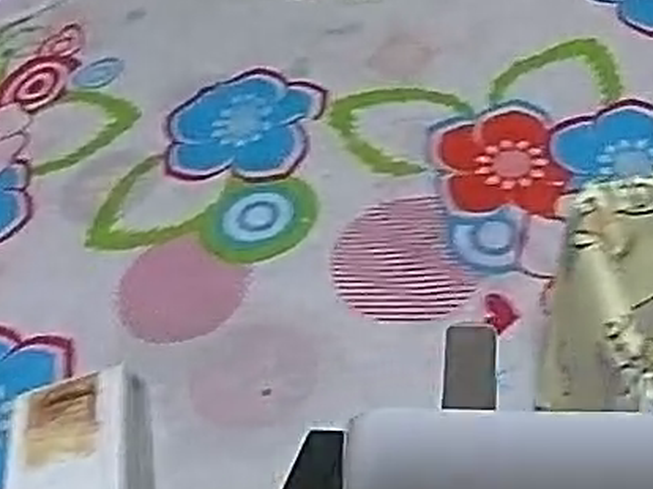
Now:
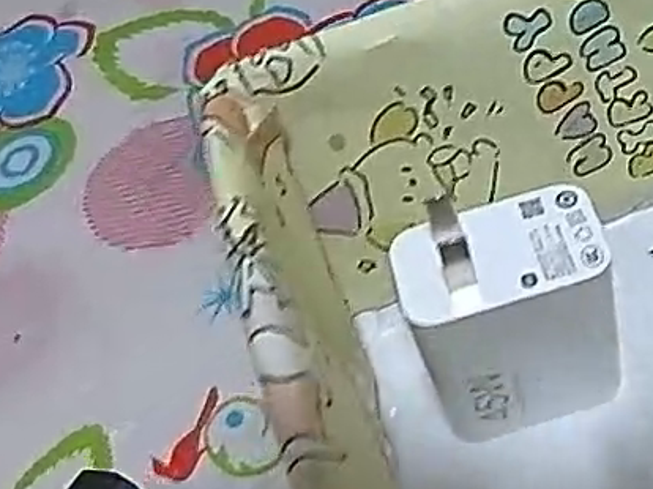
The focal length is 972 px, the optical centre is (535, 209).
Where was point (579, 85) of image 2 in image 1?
out of view
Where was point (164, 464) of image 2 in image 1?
out of view
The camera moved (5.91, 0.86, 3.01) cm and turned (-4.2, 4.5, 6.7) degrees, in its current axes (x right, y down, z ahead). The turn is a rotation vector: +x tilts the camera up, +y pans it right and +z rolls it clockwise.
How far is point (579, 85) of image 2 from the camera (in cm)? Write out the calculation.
Match in image 1: out of view, so can't triangulate
Depth by eye ≈ 23.8 cm
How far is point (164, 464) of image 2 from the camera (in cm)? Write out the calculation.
Match in image 1: out of view, so can't triangulate
Depth by eye ≈ 24.7 cm
